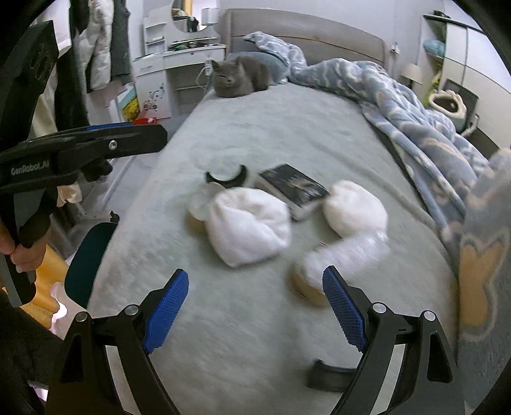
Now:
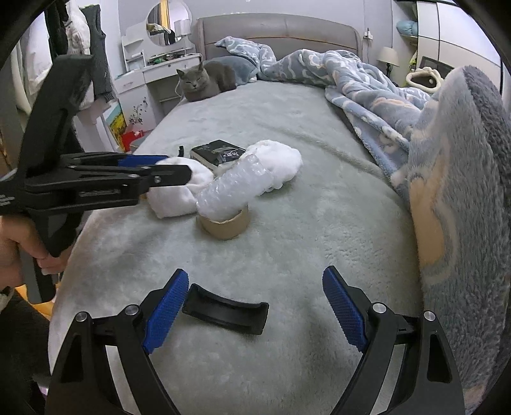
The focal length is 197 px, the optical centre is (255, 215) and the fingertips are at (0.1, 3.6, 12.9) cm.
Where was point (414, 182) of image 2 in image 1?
[467, 249]
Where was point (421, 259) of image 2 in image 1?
[462, 317]
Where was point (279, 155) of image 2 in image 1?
[374, 210]
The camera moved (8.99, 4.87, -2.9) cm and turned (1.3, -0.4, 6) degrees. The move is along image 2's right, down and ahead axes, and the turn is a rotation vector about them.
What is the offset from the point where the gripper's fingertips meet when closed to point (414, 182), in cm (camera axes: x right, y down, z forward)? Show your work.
In image 1: (467, 249)
Lens distortion: too large to triangulate
Depth ≈ 14.7 cm
Right of the camera ≈ 16.0 cm
Down from the camera ≈ -3.3 cm
From the fingertips = (right, down, depth) − fingertips = (16.0, -3.3, 14.7) − (0.1, 3.6, 12.9) = (15.9, -6.9, 1.8) cm
Between the fingers? no
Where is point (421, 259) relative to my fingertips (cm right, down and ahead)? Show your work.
In image 1: (462, 317)
Lens distortion: too large to triangulate
Depth ≈ 11.2 cm
Right of the camera ≈ 13.3 cm
Down from the camera ≈ 3.6 cm
From the fingertips = (right, down, depth) − fingertips = (13.3, 3.6, 11.2) − (0.1, 3.6, 12.9) = (13.2, 0.0, -1.7) cm
Between the fingers? no
